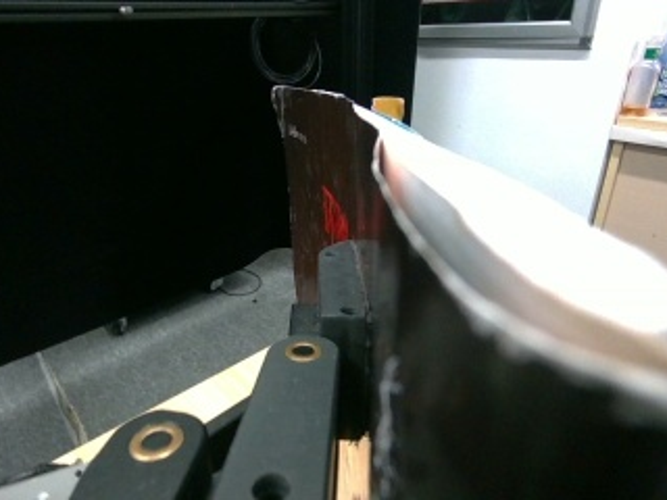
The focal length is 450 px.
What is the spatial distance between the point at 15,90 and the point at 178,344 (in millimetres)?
881

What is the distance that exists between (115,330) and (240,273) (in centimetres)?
54.8

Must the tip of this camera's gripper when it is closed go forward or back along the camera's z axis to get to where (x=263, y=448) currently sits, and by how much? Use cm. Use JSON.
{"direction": "back", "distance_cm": 5.8}

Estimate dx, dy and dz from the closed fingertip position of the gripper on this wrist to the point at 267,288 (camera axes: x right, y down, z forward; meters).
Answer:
(-0.274, 0.151, 1.734)

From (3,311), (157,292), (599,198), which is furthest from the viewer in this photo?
(157,292)

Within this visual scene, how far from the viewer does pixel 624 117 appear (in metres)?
1.27

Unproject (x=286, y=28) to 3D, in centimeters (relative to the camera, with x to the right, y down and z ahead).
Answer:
(-14.8, -70.6, 143.0)

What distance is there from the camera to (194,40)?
1.29 meters

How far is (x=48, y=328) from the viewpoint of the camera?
133.3 cm

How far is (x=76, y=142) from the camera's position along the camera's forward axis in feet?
3.88

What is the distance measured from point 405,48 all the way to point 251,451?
58.79 inches

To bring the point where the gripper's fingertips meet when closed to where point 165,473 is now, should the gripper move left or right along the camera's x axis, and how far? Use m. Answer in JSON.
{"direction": "left", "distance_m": 0.027}

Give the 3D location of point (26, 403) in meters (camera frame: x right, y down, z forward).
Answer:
(-0.906, 0.452, 1.310)

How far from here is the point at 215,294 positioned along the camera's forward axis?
181.5 cm

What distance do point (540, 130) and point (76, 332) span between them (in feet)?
5.19

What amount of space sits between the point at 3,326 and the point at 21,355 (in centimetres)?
12.1

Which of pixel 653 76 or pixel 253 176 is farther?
pixel 253 176

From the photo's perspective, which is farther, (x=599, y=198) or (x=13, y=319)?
(x=599, y=198)

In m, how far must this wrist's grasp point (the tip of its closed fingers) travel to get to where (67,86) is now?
1.28

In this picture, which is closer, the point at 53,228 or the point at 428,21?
the point at 53,228

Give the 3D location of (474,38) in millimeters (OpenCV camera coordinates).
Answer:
(458, -688, 1472)

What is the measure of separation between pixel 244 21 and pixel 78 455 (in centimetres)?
128.4

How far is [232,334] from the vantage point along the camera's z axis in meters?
1.58

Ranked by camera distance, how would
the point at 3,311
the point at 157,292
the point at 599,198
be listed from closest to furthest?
the point at 3,311 → the point at 599,198 → the point at 157,292

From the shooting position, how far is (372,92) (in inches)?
59.04

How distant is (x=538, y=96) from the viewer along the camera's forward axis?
1.38m

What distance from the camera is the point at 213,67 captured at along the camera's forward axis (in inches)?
53.78
